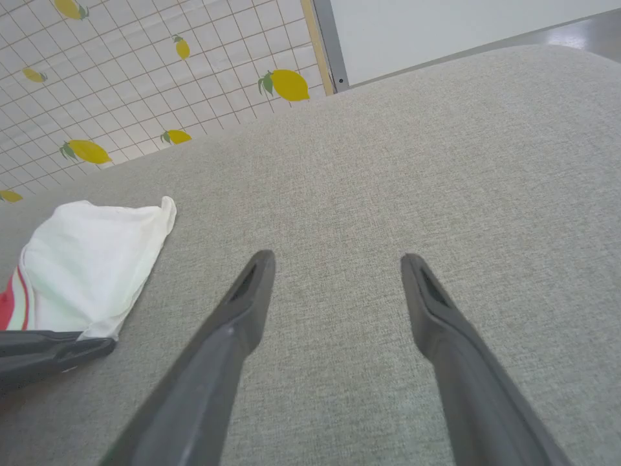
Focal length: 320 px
* **distance from camera to the point at (604,364):** 4.8 inches
* **3D dist the point at (296,22) to the point at (147,293):** 27.9 inches
* **the point at (6,112) depth (from camera):** 31.7 inches
* **the point at (55,306) camera range:** 8.4 inches
